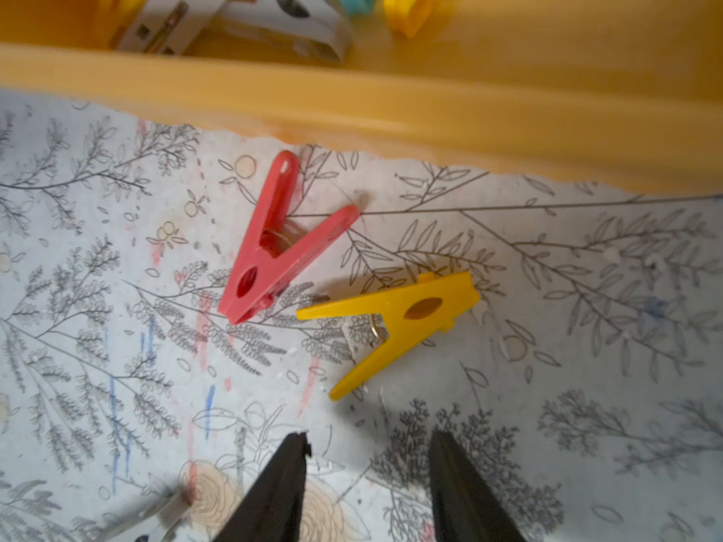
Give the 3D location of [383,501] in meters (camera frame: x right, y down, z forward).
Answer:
(0.008, 0.076, 0.111)

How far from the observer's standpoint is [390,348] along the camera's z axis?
0.325 ft

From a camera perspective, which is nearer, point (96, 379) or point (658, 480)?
point (658, 480)

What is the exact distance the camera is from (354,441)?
0.112 meters

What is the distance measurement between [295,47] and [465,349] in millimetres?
104

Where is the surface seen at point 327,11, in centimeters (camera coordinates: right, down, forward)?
(-1.0, -6.9, 9.0)

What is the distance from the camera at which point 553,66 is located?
0.284ft

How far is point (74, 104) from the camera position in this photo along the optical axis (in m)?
0.137

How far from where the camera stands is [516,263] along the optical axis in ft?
0.313

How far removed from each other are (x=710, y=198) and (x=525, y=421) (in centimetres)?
7.6

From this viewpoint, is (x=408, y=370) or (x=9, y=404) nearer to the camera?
(x=408, y=370)

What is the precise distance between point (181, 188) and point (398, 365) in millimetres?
104

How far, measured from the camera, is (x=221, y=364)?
12.5 cm

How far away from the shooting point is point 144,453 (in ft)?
0.451

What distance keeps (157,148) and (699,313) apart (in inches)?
7.36

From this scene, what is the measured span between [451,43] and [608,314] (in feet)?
0.286

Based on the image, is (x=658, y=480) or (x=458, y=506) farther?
(x=658, y=480)

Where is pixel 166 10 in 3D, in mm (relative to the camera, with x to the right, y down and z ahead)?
(-58, -73, 96)

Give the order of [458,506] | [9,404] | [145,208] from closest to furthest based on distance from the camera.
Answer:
1. [458,506]
2. [145,208]
3. [9,404]

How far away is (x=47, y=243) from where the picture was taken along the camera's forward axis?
14.5cm

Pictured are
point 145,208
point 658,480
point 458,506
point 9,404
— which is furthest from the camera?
point 9,404

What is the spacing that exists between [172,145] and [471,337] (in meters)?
0.129

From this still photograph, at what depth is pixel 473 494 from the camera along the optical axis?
2.70 inches
